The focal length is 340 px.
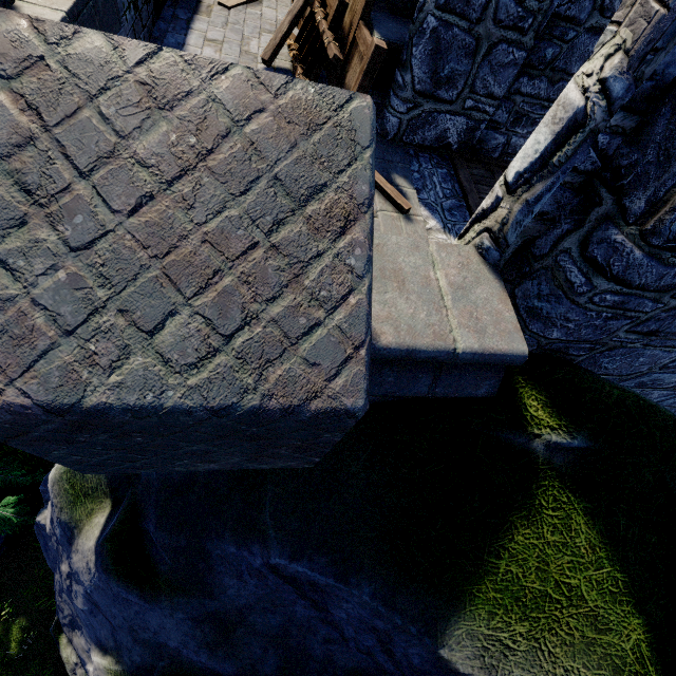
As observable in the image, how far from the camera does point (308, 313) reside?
4.12 ft

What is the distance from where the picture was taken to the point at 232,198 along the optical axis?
48.4 inches

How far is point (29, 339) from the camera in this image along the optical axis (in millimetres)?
1038

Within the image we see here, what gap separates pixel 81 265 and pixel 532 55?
5.79m

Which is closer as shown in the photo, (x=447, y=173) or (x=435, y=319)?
(x=435, y=319)

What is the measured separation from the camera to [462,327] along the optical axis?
2230 mm

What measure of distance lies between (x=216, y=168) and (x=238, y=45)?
5970 millimetres

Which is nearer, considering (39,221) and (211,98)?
(39,221)

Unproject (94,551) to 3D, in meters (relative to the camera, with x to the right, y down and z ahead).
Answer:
(-3.09, 2.71, 4.29)

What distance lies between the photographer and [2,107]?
1082 millimetres

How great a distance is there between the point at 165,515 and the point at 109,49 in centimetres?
413

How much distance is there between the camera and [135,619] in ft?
14.5

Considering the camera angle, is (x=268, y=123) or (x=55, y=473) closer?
(x=268, y=123)

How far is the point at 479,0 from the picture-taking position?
3.75 meters

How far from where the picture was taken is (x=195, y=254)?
1.18 metres

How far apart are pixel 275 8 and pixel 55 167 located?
790cm

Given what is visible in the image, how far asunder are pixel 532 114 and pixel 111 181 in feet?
19.7

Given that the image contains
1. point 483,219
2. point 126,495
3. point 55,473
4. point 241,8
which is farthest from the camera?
point 241,8

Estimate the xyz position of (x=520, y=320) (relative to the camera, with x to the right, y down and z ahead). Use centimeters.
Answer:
(140, -13, 259)

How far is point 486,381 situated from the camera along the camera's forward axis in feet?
8.16

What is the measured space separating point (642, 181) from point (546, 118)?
67 centimetres

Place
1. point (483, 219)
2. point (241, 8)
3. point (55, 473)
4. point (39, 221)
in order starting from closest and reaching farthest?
point (39, 221) → point (483, 219) → point (55, 473) → point (241, 8)

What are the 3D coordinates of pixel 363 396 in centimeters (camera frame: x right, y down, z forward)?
(10, 22, 128)
